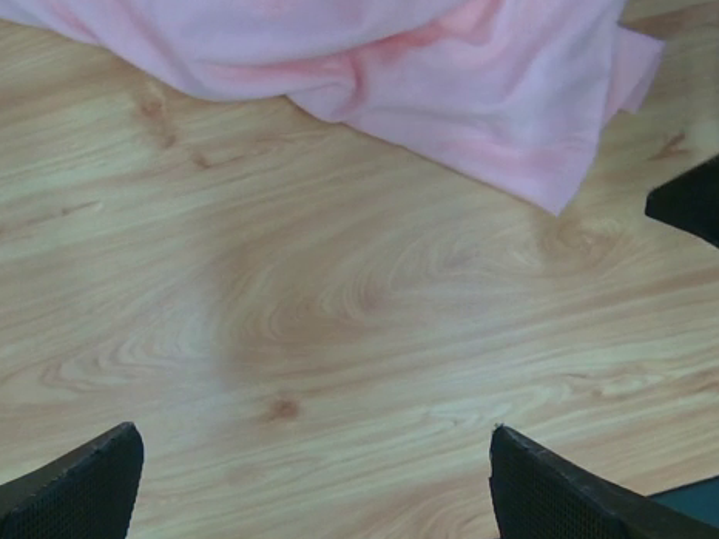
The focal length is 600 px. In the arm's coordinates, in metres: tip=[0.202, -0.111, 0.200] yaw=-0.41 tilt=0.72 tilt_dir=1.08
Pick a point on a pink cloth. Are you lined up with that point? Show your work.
Pink cloth: at (499, 81)
Going straight down, the gripper lands at: (295, 346)
Error right in the picture ≈ 0.107 m
Error up in the picture ≈ 0.141 m
Picture right, in the arm's axes = (cos(yaw), sin(yaw)) = (cos(-0.41), sin(-0.41)) = (0.917, -0.399)
Picture up, in the arm's axes = (-sin(yaw), cos(yaw)) = (0.399, 0.917)
Move = error right × picture right + error up × picture up = 0.107 × (0.917, -0.399) + 0.141 × (0.399, 0.917) = (0.154, 0.087) m
Target = tip + move = (0.202, -0.111) + (0.154, 0.087) = (0.356, -0.024) m
Length of the move = √(0.154² + 0.087²) = 0.177 m
Lined up (within 0.02 m)? 0.177 ≥ 0.02, so no
